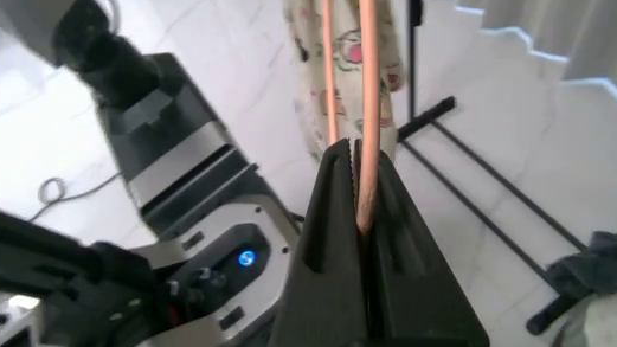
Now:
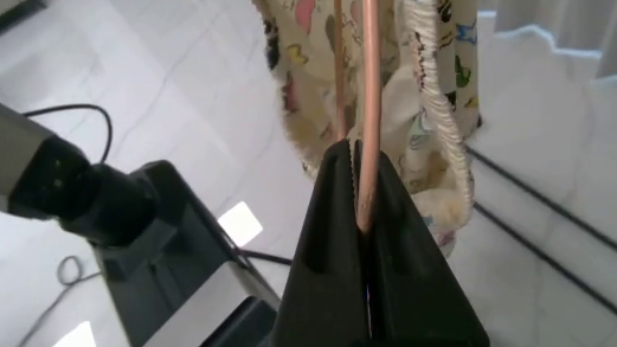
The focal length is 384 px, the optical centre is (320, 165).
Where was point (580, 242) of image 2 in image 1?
[522, 215]
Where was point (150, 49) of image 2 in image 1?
[156, 1]
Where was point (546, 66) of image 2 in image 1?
[520, 65]
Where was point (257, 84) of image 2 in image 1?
[256, 45]
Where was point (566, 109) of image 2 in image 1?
[531, 103]
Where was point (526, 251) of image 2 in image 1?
[474, 218]
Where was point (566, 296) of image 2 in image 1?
[501, 258]
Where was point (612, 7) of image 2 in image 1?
[583, 16]
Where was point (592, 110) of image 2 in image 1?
[553, 107]
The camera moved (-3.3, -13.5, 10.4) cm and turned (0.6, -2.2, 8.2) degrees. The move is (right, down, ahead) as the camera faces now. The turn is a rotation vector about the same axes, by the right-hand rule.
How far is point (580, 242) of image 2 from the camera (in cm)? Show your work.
Same point in image 1: (522, 215)
Lens distortion: small
Corrected for the turn = (522, 215) rotated by (-0.6, 2.2, -8.2) degrees = (547, 189)
Shift in y = 189 − 242 = -53 px
Pixels from centre = 189 − 165 = 24 px
Depth = (focal length × move down − pixels from centre × move ahead) ÷ shift = (384 × (-13.5) − 24 × 10.4) ÷ (-53) = (-5184 − 249.6) ÷ (-53) = -5433.6 ÷ (-53) = 102.5 cm
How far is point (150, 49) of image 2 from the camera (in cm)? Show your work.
Same point in image 1: (156, 1)
Lens distortion: small
Corrected for the turn = (156, 1) rotated by (-0.6, 2.2, -8.2) degrees = (153, 32)
Shift in y = 32 − 49 = -17 px
Pixels from centre = 32 − 165 = -133 px
Depth = (focal length × move down − pixels from centre × move ahead) ÷ shift = (384 × (-13.5) − (-133) × 10.4) ÷ (-17) = (-5184 − (-1383.2)) ÷ (-17) = -3800.8 ÷ (-17) = 223.6 cm
